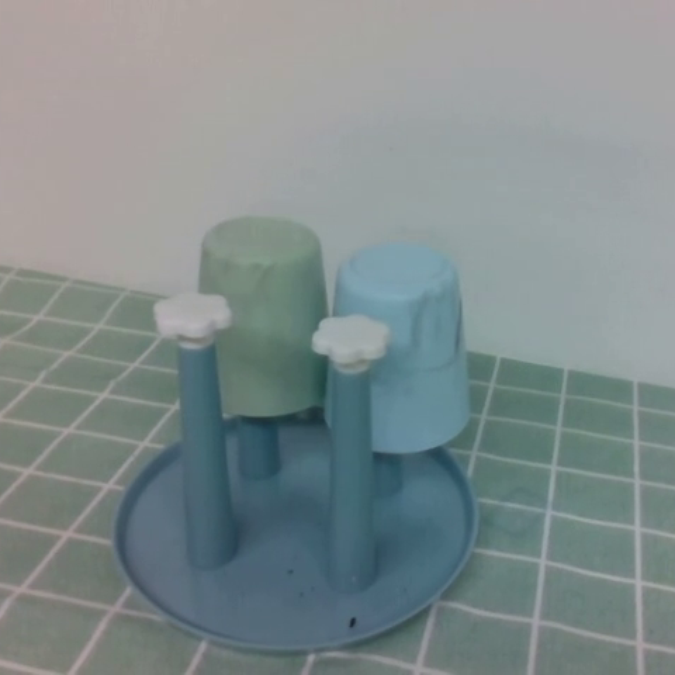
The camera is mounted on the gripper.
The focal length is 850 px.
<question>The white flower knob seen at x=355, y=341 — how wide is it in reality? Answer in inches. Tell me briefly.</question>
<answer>Somewhere near 1.0 inches.</answer>
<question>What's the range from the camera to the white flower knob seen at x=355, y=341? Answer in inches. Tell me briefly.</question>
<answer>It's about 11.8 inches away.</answer>
